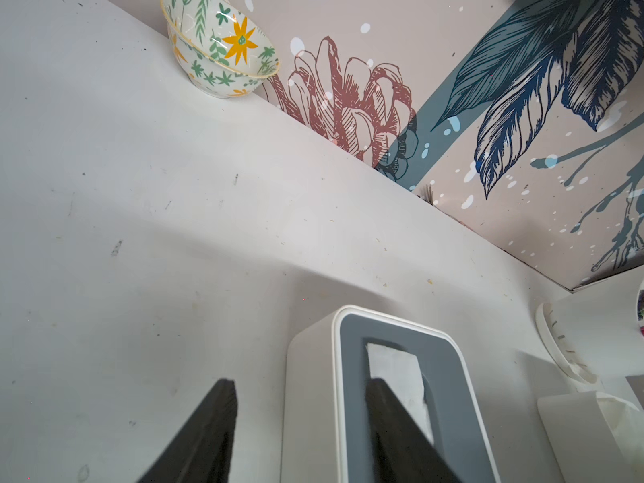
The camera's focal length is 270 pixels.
What is the Euclidean distance between the spot at x=134, y=152 and the spot at x=435, y=262?
[A] 14.5 in
[B] 9.5 in
[A]
Between the spot at x=380, y=388 and the spot at x=14, y=216, what's the distance?
[A] 16.7 in
[B] 8.4 in
[B]
Of the spot at x=14, y=216 and the spot at x=164, y=158, is the latter farther from the camera?
[A] Yes
[B] No
[A]
Is the spot at x=435, y=262 out past 7 in from the camera?
[A] No
[B] Yes
[B]
Ranking the spot at x=622, y=91 and the spot at x=134, y=152 by distance from the camera, which comes out farther?
[A] the spot at x=134, y=152
[B] the spot at x=622, y=91
[B]
The spot at x=380, y=388 and the spot at x=266, y=196: how much farther off is the second one?
[A] 7.0 in
[B] 3.4 in
[C] 14.5 in
[A]
